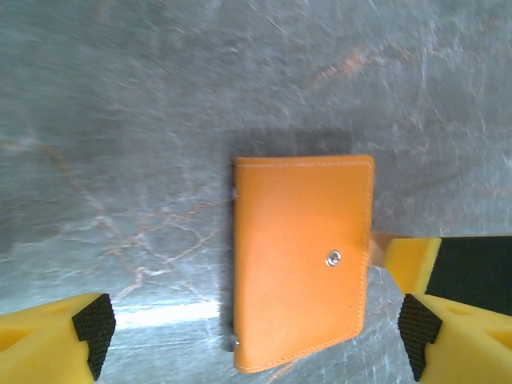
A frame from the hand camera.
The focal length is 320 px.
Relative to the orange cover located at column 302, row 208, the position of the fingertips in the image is lower.
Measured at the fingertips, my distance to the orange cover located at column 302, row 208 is 68 mm.
